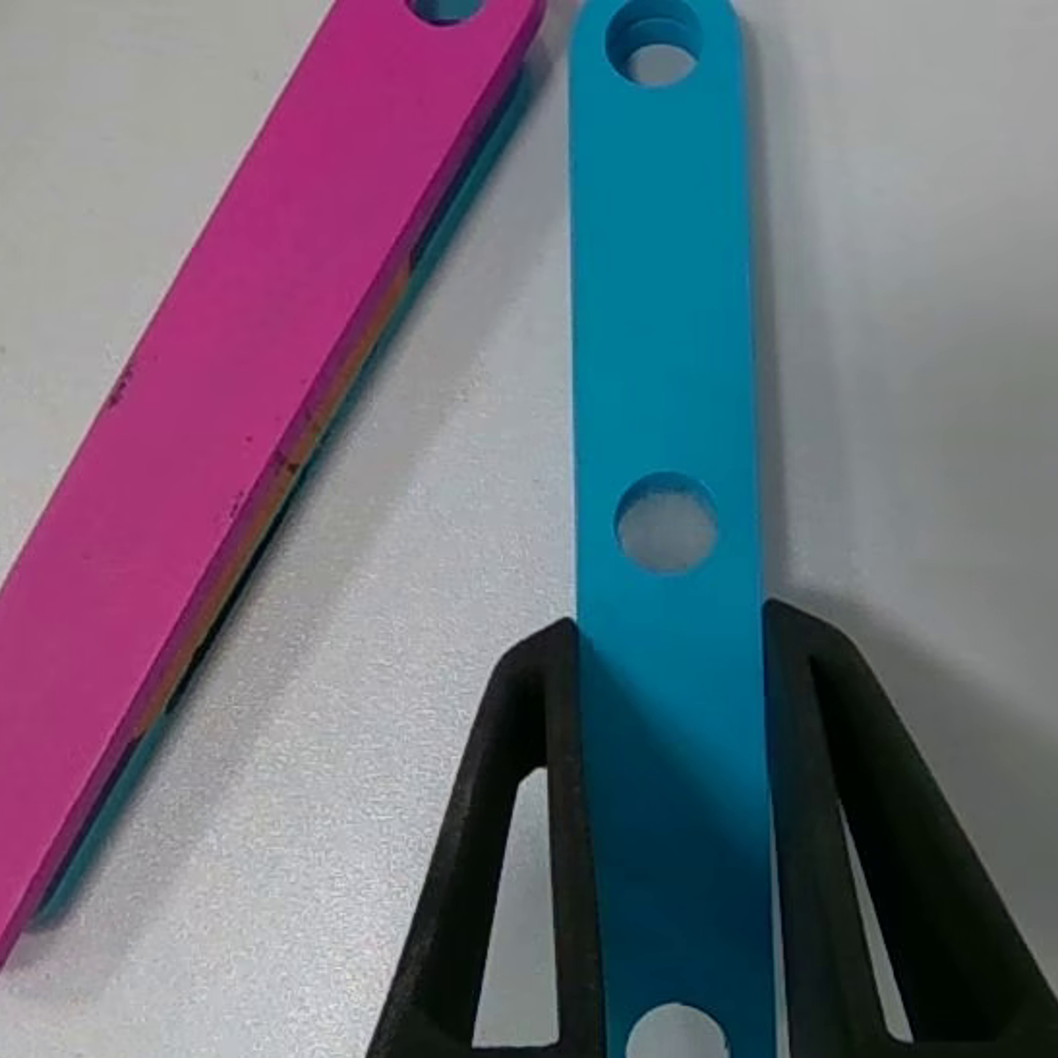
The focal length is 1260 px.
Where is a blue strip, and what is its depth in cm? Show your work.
Pixel: (662, 389)
Edges: (575, 578), (763, 572)
Size in the image = sqrt((763 - 575)**2 + (578 - 572)**2) = 188 px
Real size ~ 1.8 cm
Distance = focal length * real size / size in the image = 1260 * 1.8 / 188 = 12.1 cm
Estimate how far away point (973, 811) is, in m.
0.13
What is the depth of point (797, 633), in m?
0.12
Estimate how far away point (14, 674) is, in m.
0.13
